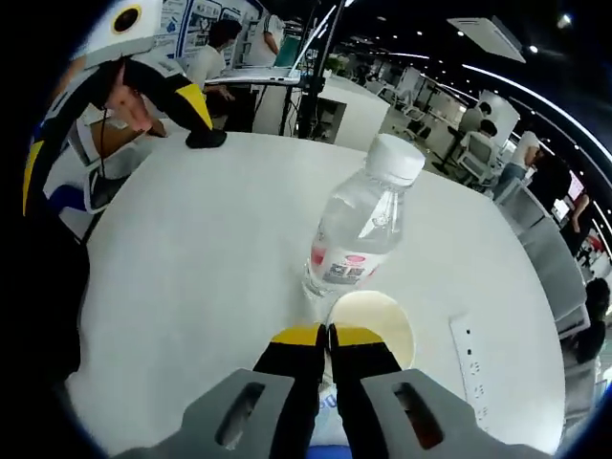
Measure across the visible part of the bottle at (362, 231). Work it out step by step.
Real size ≈ 5.7 cm
Edge pixels: (321, 216), (397, 244)
Apparent size = √((397 − 321)² + (244 − 216)²) = 81 px
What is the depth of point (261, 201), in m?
0.303
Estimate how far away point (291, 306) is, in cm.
21.1
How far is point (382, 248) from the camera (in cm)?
13.1
